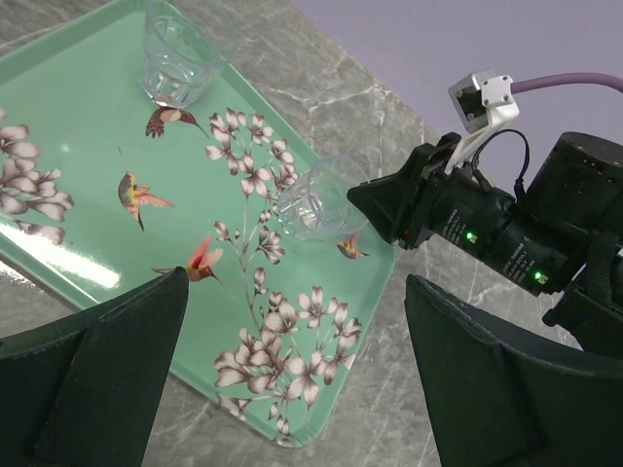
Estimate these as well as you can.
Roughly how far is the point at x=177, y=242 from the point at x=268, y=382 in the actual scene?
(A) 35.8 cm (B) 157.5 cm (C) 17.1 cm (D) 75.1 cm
(C)
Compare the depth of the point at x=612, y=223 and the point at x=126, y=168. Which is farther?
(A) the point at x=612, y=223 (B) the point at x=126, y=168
(B)
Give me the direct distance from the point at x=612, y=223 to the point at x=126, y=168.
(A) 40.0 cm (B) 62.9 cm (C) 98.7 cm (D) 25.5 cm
(A)
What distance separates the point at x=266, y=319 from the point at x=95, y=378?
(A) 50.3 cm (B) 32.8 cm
(B)
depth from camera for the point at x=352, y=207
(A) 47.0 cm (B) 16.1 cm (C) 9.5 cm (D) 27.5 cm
(A)
